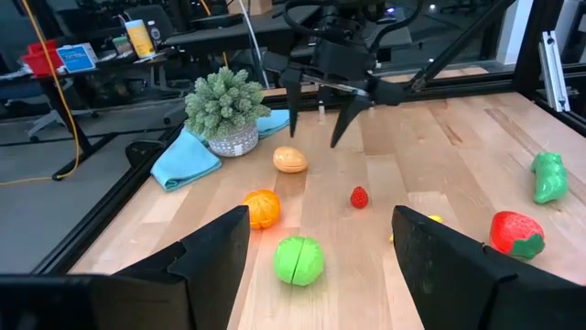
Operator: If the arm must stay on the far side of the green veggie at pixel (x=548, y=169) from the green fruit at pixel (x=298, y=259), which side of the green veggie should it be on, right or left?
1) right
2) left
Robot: 1
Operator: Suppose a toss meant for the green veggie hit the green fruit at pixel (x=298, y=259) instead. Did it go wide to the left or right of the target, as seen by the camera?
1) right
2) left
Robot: 2
